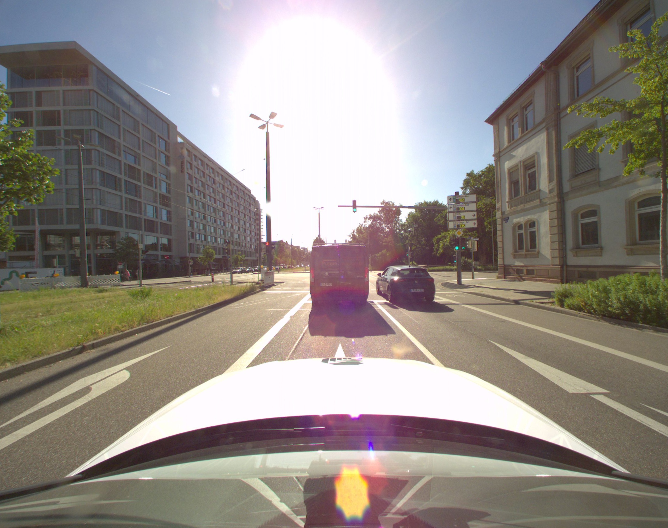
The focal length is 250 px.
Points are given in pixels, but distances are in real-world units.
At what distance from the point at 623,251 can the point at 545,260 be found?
3.87 metres

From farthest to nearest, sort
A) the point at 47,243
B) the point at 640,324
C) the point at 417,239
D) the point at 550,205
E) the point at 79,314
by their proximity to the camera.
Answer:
the point at 417,239, the point at 47,243, the point at 550,205, the point at 79,314, the point at 640,324

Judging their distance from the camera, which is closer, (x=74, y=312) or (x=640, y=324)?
(x=640, y=324)

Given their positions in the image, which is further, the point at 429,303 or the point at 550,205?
the point at 550,205

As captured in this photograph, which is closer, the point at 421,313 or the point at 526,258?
the point at 421,313

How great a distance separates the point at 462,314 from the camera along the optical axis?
725 centimetres

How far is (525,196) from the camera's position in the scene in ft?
52.4

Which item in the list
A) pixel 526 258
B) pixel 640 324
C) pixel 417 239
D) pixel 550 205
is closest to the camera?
pixel 640 324

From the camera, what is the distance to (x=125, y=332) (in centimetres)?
526

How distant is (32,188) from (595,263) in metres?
20.9

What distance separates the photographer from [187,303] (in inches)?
344

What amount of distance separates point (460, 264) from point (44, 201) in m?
38.9

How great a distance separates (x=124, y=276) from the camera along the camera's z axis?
1411 inches

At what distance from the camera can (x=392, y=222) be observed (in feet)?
217

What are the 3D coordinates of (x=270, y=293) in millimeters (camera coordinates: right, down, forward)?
(-3753, 1645, 13708)

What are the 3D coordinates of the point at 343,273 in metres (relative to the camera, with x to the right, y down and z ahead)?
(0.17, 0.37, 8.37)

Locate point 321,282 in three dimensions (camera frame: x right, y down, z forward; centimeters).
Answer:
(-57, 66, 830)

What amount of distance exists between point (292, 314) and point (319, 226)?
139 ft

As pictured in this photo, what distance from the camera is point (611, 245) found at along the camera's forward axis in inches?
443

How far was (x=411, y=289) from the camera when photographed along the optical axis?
9133 mm

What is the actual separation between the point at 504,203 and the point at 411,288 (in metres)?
13.8

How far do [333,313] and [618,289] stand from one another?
24.8ft

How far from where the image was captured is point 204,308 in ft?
27.5
